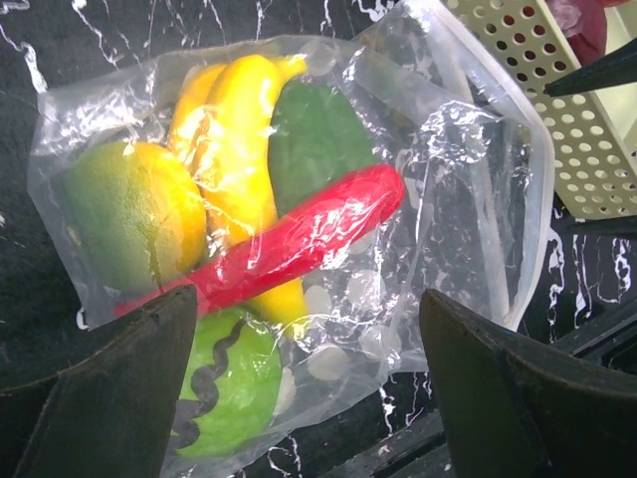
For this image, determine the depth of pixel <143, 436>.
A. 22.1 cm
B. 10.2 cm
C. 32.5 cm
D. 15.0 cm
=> B
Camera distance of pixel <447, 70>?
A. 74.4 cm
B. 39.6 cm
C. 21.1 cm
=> C
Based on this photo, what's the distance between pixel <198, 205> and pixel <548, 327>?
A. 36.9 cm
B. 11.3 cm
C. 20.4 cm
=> A
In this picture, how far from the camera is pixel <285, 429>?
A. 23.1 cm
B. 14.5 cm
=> A
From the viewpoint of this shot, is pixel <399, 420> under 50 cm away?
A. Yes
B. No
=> A
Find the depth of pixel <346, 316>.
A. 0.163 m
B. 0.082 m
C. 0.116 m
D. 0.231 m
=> D
